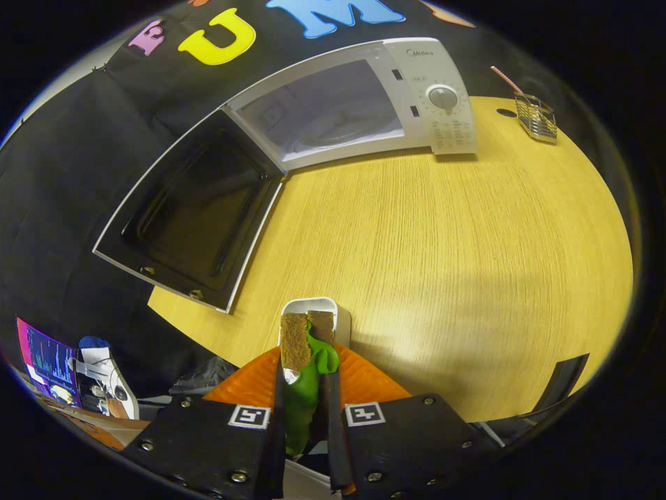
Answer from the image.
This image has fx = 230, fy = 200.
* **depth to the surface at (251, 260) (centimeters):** 40.8
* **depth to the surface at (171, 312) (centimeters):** 46.9
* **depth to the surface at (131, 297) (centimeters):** 71.0
